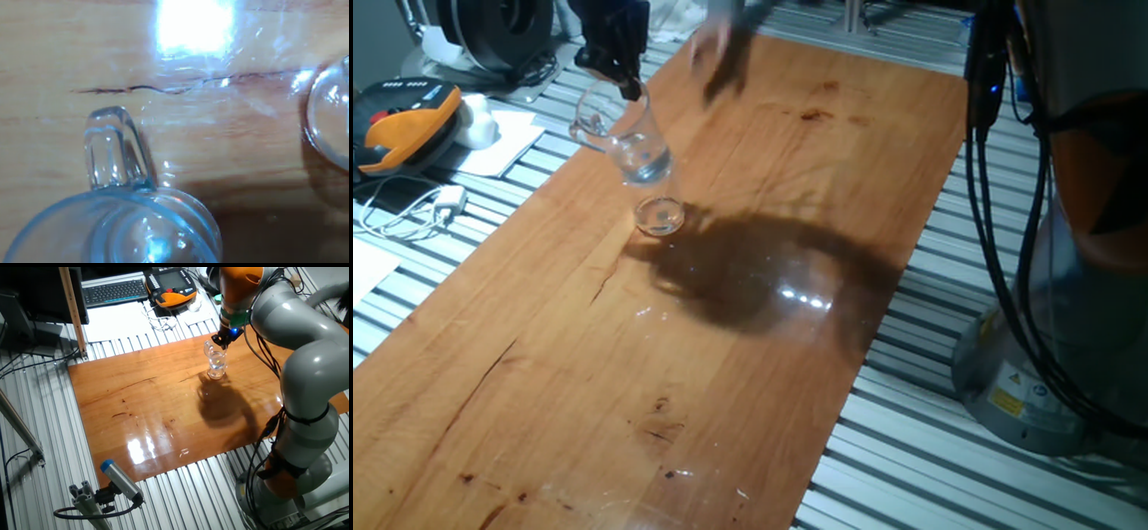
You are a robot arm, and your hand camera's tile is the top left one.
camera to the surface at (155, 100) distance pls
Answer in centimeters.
Close to 35.0 cm.
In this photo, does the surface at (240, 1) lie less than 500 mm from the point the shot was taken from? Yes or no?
yes
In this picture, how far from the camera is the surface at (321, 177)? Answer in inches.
About 13.8 in.
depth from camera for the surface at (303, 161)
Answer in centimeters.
35.0 cm from the camera.
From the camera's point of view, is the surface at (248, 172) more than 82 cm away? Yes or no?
no
